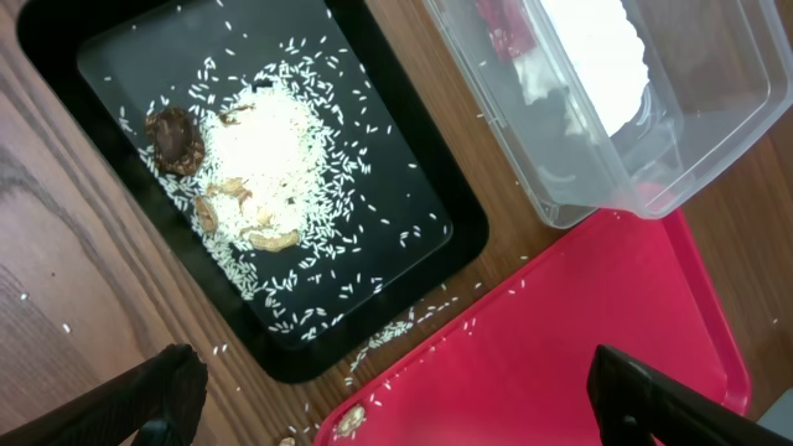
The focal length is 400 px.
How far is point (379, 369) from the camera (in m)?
0.321
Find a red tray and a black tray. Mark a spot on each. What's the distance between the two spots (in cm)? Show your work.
Red tray: pixel (486, 388), depth ≈ 34.7 cm
Black tray: pixel (89, 24), depth ≈ 24.5 cm
Difference across the image ≈ 37.7 cm
Depth difference = 34.7 − 24.5 = 10.2 cm
Distance = √(difference across the image² + depth difference²) = √(37.7² + 10.2²) = 39.1 cm
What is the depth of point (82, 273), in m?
0.259
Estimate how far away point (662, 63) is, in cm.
37.5
